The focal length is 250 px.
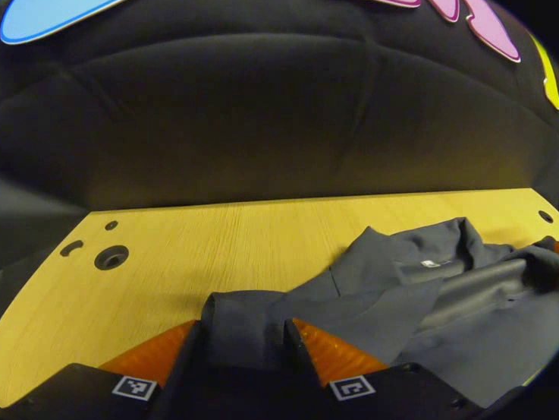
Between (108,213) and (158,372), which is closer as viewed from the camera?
(158,372)

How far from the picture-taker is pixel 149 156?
269 millimetres

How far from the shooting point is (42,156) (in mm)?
217

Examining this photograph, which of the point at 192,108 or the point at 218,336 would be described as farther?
the point at 192,108

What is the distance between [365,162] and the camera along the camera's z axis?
1.038 ft

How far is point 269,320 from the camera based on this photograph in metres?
0.170

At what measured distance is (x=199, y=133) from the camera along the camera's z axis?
25.5cm

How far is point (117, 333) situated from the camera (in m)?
0.161

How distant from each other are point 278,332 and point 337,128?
0.249 meters

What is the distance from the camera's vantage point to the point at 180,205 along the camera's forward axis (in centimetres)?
34.9

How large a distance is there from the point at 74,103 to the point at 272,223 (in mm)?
307

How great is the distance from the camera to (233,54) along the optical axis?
0.615 ft

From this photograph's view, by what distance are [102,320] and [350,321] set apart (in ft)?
0.765

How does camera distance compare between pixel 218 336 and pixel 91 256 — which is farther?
pixel 91 256

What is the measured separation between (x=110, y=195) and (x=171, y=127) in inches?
7.03

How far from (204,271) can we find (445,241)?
303mm

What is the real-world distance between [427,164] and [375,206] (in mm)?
119

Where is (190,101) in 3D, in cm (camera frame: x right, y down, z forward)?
(-8.9, -13.2, 22.1)

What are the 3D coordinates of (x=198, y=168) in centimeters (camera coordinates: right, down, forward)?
(-10.4, -6.1, 29.8)

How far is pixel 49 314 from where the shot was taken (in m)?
0.157

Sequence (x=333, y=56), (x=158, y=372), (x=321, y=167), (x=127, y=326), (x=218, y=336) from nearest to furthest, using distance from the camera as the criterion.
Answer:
(x=158, y=372)
(x=218, y=336)
(x=127, y=326)
(x=333, y=56)
(x=321, y=167)

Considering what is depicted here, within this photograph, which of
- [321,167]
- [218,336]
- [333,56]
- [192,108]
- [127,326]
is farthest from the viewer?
[321,167]

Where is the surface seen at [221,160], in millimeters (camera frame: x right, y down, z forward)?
(-71, -71, 291)
